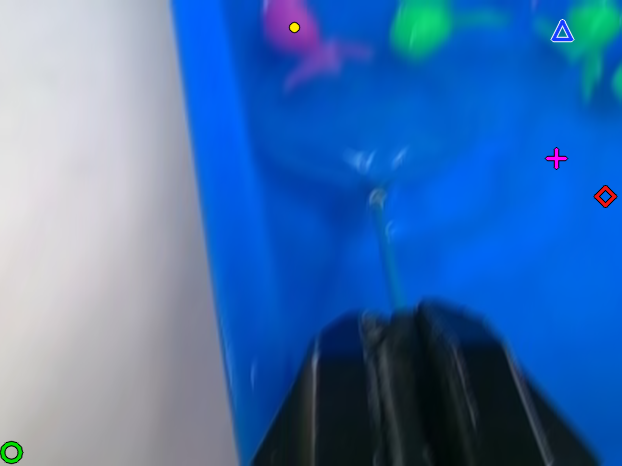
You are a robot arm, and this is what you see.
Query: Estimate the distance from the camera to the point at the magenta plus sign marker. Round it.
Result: about 19 cm
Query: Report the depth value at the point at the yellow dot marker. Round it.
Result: about 19 cm
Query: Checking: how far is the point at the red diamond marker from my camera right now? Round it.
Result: about 18 cm
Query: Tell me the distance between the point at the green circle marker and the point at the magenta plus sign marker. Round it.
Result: about 18 cm
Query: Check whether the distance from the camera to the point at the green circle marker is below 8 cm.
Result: no
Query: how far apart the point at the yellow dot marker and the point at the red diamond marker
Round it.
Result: about 11 cm
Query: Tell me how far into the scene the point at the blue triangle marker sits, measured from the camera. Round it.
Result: about 21 cm
